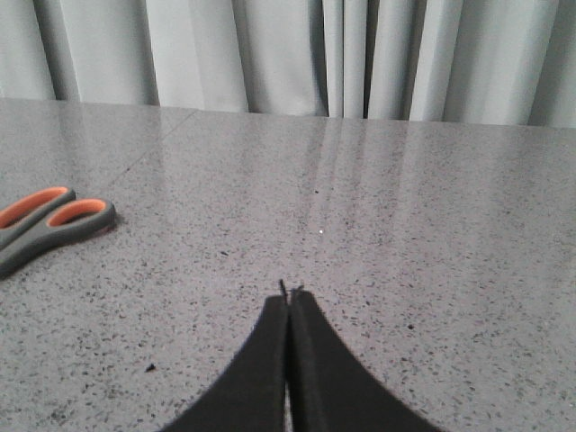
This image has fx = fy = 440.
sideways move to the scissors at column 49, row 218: left 0.164 m
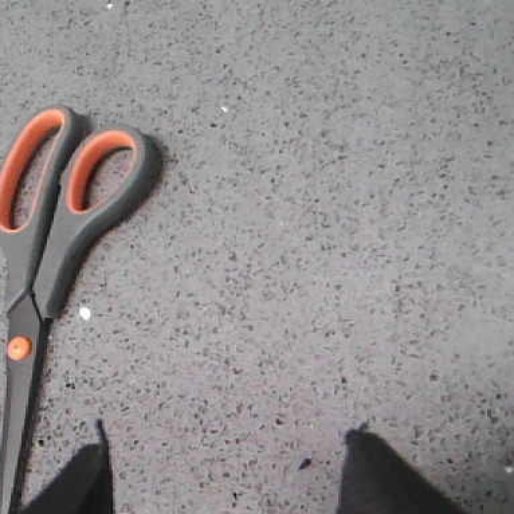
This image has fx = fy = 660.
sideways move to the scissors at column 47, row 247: left 0.077 m
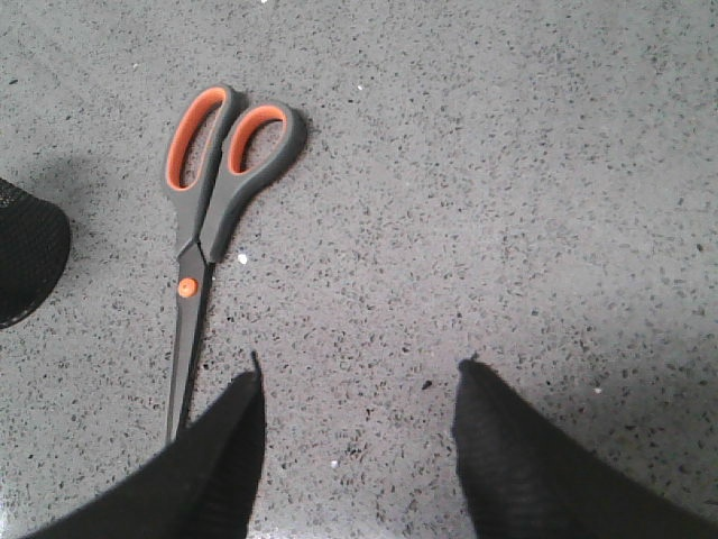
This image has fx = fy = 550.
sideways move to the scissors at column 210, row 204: left 0.077 m
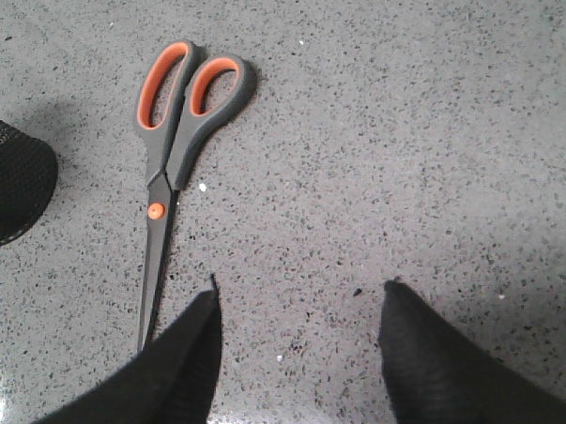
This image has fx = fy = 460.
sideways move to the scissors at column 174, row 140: left 0.079 m
